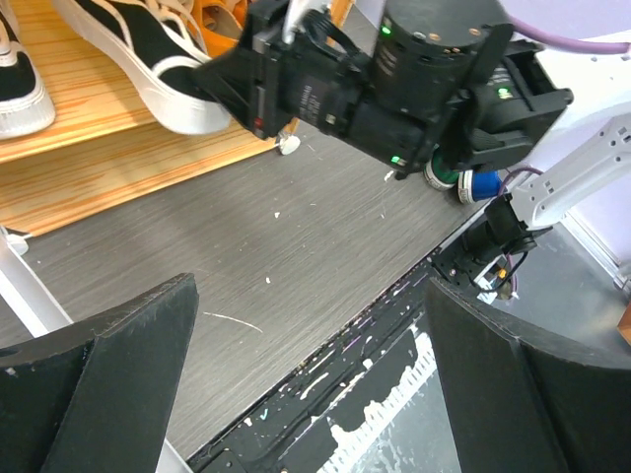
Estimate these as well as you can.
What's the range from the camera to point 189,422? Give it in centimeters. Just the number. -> 43.4
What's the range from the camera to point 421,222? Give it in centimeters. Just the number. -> 68.1
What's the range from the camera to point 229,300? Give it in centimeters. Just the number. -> 50.9
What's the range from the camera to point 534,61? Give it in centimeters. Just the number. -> 27.2
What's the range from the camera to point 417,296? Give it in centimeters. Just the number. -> 61.2
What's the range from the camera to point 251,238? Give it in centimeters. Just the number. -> 55.8
